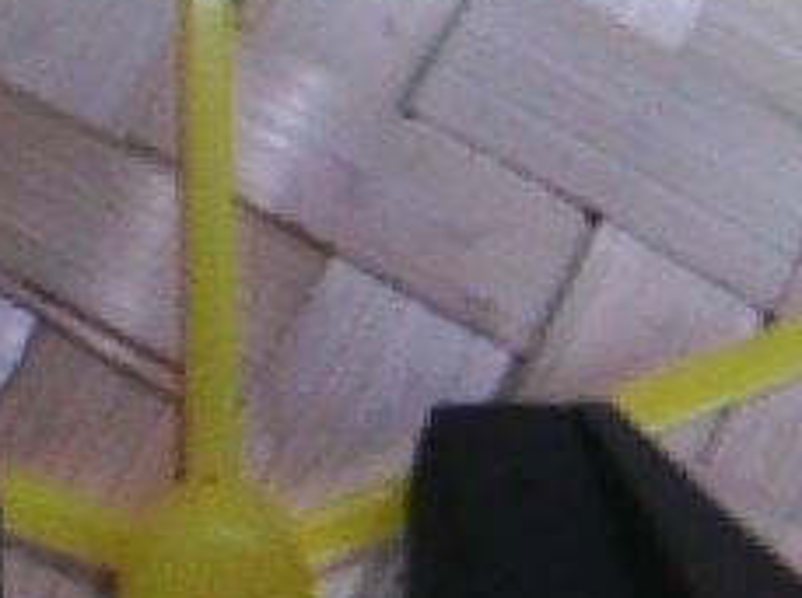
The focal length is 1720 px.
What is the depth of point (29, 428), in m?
0.13
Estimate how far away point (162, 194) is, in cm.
13.0
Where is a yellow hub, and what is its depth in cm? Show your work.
Pixel: (211, 589)
Edge pixels: (120, 596), (313, 596)
Size in pixels = 313 - 120 = 193 px
Physical size ≈ 1.4 cm
Depth = focal length * physical size / size in pixels = 1720 * 1.4 / 193 = 12.5 cm
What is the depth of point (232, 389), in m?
0.13
